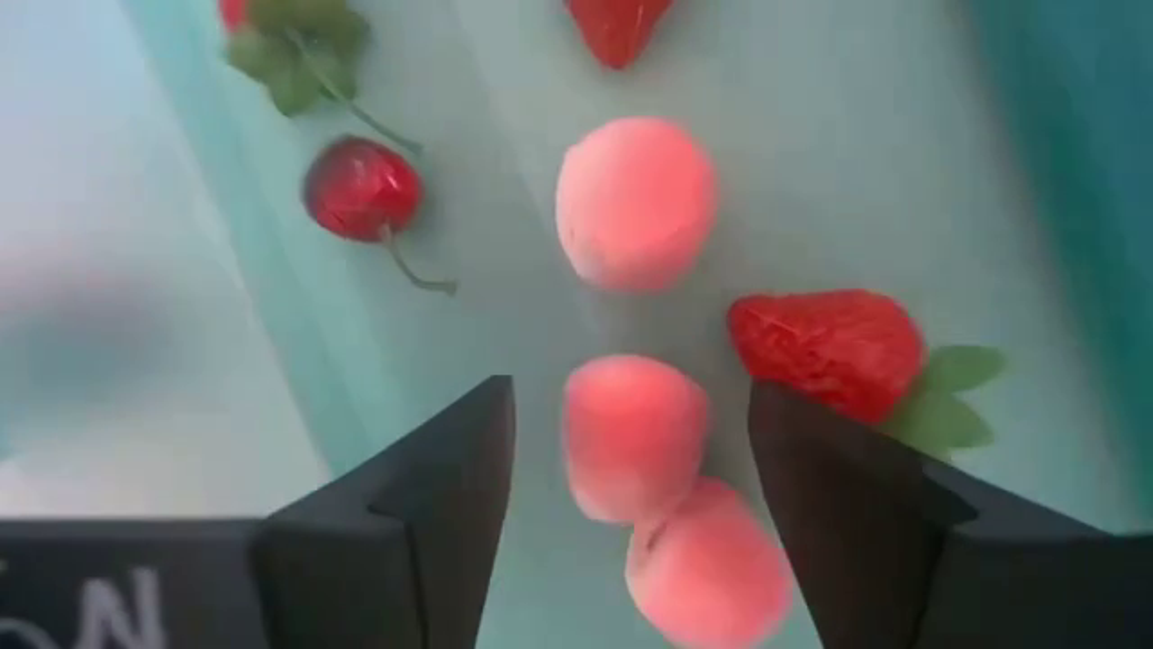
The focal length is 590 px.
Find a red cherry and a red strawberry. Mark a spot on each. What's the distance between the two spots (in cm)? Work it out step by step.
Red cherry: pixel (363, 181), depth ≈ 12.3 cm
Red strawberry: pixel (831, 343), depth ≈ 10.6 cm
Gap in the image plane ≈ 9.7 cm
Depth gap = 12.3 - 10.6 = 1.7 cm
Straight-line distance = sqrt(gap in the image plane^2 + depth gap^2) = sqrt(9.7^2 + 1.7^2) = 9.8 cm
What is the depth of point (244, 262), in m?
0.145
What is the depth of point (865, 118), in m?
0.122
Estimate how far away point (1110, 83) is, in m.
0.097
